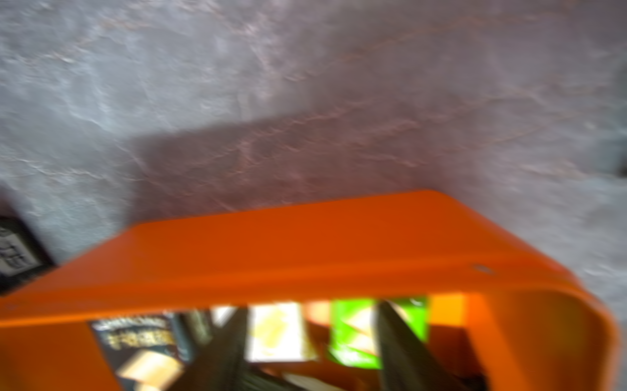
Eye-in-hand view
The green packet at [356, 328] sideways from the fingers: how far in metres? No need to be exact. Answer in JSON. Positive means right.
{"right_m": 0.02}
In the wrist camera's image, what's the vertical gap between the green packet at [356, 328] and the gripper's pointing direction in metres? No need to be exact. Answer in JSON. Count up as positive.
{"up_m": -0.02}
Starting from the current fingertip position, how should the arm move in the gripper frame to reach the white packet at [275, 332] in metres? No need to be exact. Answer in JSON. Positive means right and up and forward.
{"right_m": -0.02, "up_m": -0.02, "forward_m": 0.01}
